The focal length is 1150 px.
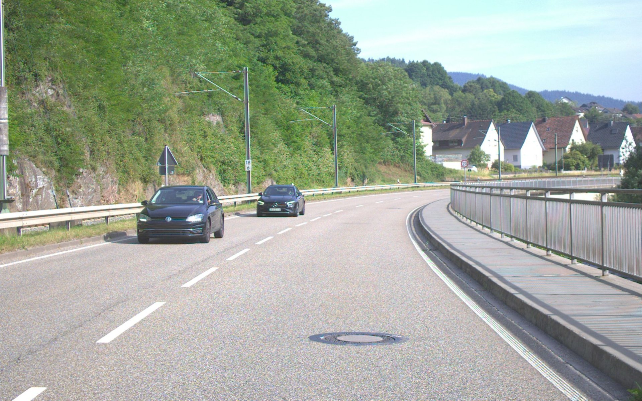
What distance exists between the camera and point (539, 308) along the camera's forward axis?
1271 cm

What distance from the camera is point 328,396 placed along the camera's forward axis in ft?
27.1

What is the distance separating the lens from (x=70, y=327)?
39.1 ft

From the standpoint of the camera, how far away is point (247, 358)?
9936 millimetres

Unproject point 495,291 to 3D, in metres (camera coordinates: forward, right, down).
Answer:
(16.29, 2.51, 1.34)

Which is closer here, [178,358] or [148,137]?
[178,358]

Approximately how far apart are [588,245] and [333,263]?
5522 mm

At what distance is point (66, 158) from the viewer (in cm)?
5202

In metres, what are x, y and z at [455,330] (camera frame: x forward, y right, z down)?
(11.87, 1.42, 1.39)

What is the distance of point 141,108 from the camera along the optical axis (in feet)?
217

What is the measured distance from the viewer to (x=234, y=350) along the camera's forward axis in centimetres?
1043

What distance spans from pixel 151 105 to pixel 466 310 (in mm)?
56738

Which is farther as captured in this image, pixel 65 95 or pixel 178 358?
pixel 65 95

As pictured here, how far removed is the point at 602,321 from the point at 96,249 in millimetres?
16049

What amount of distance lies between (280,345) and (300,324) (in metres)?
1.49

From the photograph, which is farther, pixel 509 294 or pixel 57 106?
pixel 57 106

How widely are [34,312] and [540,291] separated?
20.4 ft

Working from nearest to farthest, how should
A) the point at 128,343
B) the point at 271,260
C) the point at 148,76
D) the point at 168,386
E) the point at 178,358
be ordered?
the point at 168,386
the point at 178,358
the point at 128,343
the point at 271,260
the point at 148,76

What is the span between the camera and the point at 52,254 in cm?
2328

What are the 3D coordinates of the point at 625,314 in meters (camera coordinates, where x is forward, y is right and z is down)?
(11.91, 3.18, 1.22)

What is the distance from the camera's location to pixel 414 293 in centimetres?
1598

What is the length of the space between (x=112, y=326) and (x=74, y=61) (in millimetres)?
45505

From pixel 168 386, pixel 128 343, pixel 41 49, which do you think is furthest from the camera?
pixel 41 49
